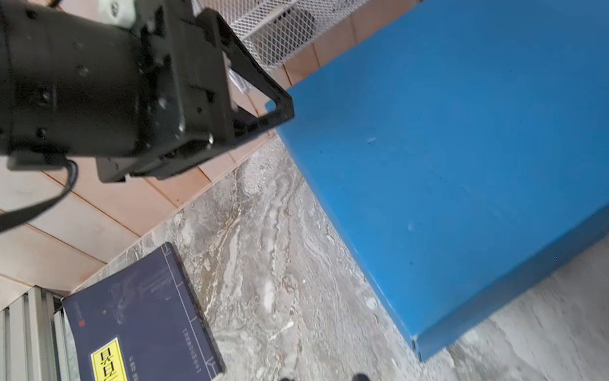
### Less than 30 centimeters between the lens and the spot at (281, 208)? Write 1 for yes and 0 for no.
0

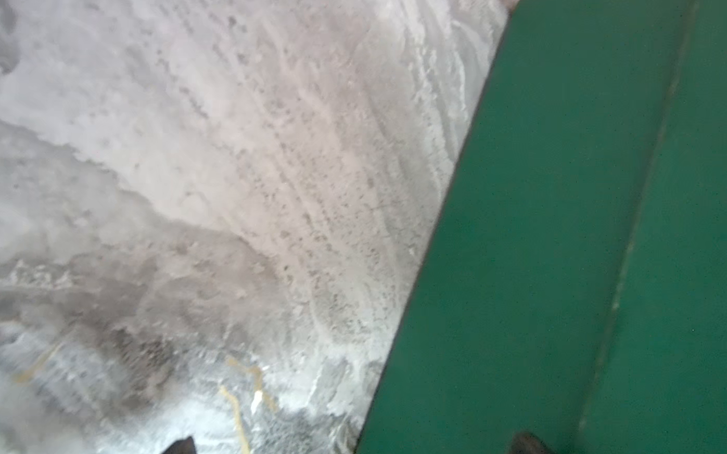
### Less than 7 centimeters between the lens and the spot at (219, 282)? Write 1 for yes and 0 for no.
0

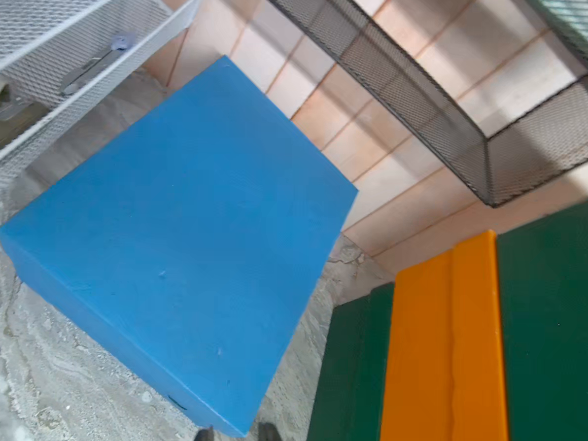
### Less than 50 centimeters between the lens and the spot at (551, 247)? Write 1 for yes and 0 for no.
1

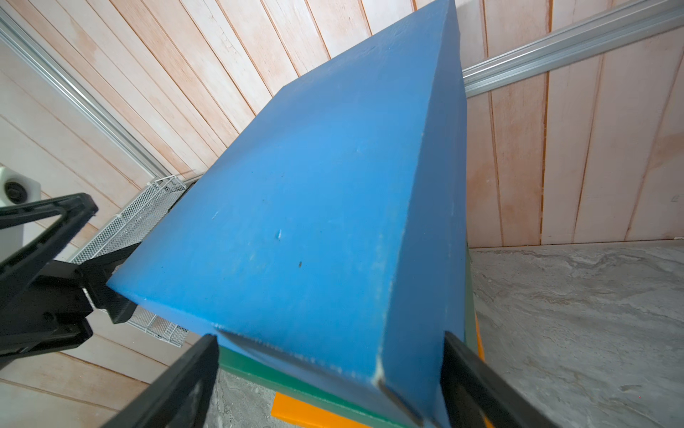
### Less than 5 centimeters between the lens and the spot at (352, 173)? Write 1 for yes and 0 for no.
0

